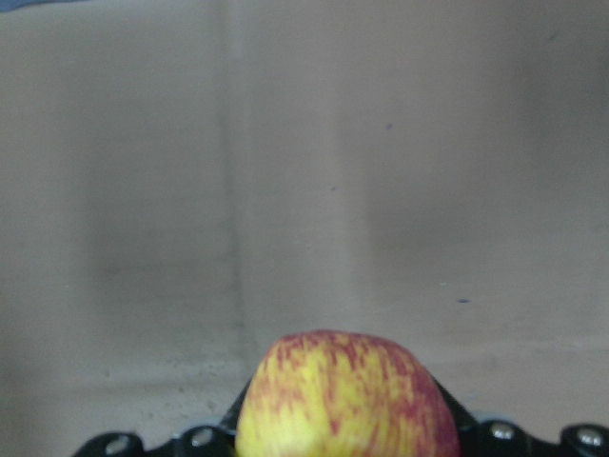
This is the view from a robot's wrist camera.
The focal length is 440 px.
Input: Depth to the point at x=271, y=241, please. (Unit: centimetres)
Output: 30.2 centimetres.
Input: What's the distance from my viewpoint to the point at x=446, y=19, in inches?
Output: 11.4 inches.
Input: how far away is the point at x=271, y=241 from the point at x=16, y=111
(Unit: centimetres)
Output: 19.5 centimetres.
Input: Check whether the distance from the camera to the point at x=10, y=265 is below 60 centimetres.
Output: Yes.
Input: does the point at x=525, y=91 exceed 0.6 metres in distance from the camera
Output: No.
